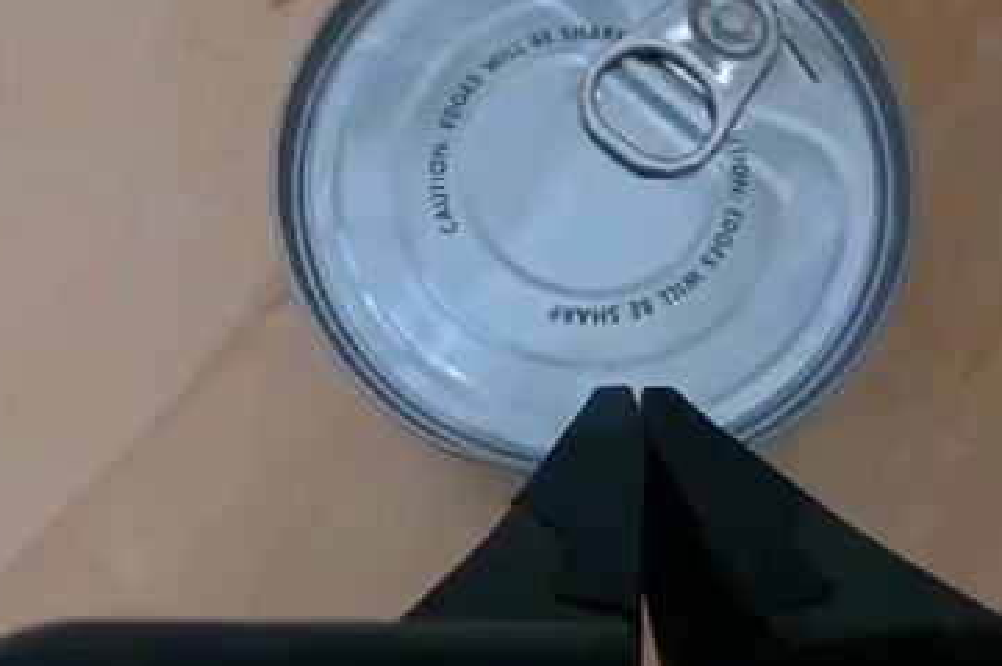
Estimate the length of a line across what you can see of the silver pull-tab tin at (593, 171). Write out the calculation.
Actual size ≈ 9.4 cm
Endpoints: (272, 203), (907, 141)
Size in the image = √((907 − 272)² + (203 − 141)²) = 638 px
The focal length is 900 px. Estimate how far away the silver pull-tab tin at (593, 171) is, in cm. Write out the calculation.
Depth = focal length × actual size / size in the image = 900 × 9.4 / 638 = 13.3 cm
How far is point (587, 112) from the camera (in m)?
0.131
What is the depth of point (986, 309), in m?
0.151
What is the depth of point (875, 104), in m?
0.131
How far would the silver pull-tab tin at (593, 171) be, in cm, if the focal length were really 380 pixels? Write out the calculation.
Depth = focal length × actual size / size in the image = 380 × 9.4 / 638 = 5.6 cm
